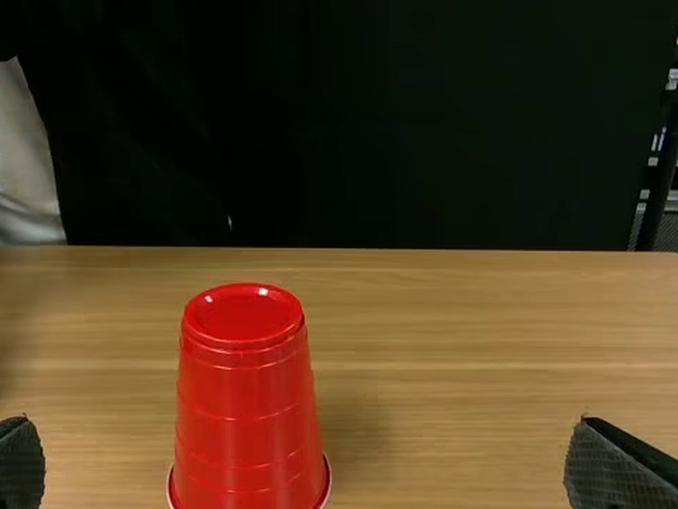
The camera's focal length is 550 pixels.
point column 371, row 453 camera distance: 14 inches
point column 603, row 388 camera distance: 17 inches
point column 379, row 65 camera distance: 32 inches
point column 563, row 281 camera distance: 23 inches
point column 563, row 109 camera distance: 37 inches
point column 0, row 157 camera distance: 24 inches
